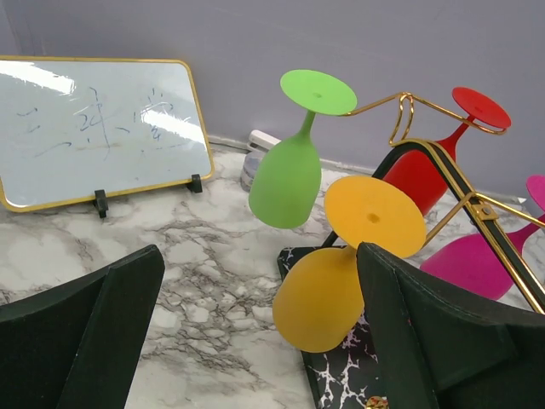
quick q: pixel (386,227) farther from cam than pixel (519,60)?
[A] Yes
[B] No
[B] No
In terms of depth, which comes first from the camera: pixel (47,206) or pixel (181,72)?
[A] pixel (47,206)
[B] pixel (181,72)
[A] pixel (47,206)
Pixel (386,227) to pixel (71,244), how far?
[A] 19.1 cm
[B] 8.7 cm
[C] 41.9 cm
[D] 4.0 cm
[C] 41.9 cm
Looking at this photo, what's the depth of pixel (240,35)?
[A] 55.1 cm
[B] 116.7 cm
[A] 55.1 cm
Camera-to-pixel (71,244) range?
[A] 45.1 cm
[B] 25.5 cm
[A] 45.1 cm
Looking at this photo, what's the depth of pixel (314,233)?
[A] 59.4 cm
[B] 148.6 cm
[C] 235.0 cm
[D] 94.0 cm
[A] 59.4 cm
